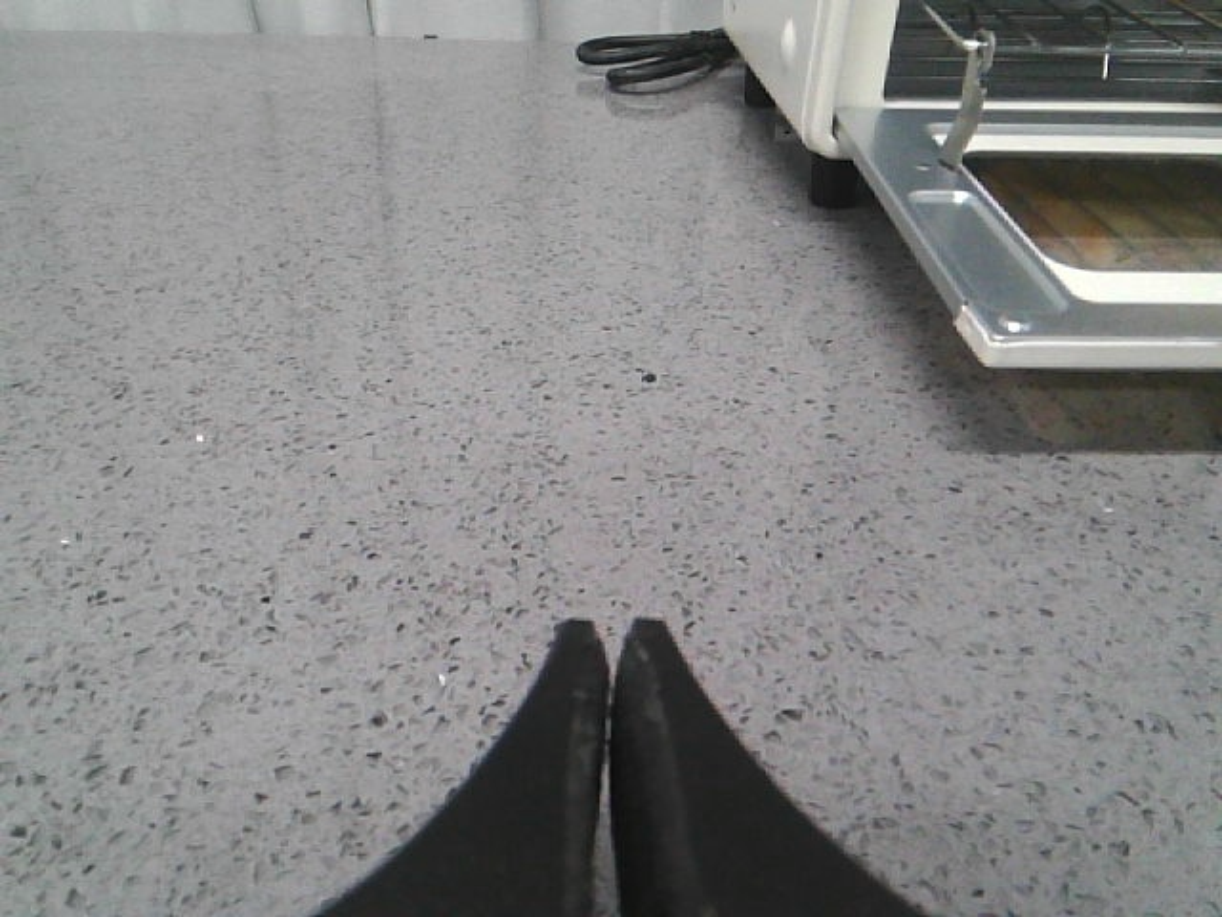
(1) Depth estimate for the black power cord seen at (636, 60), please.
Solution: 53.2cm
